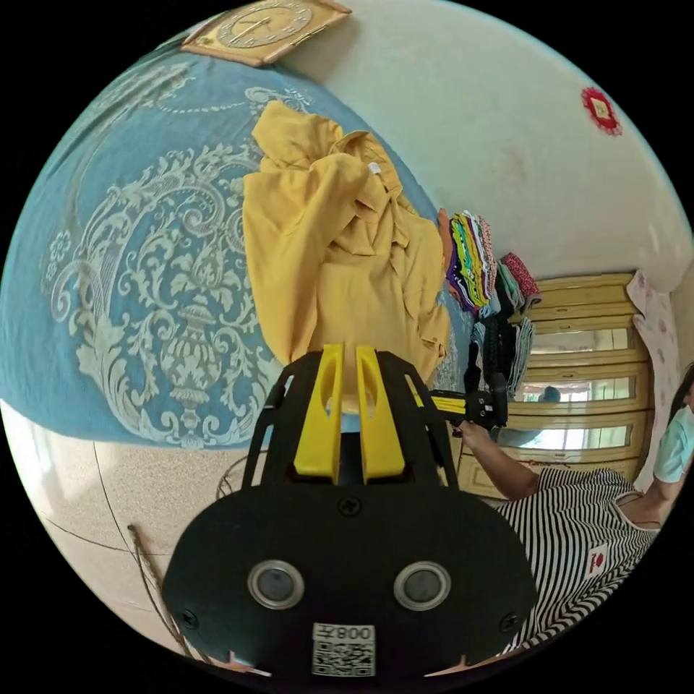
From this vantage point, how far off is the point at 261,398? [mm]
255 mm.
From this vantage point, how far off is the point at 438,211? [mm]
899 mm.
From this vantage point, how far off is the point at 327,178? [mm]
261 mm.
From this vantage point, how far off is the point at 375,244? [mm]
448 mm.
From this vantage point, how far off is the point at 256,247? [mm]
242 mm.
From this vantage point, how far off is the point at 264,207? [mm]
242 mm.
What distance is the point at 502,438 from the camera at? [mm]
1311 mm.
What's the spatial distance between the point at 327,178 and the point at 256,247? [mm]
170 mm.
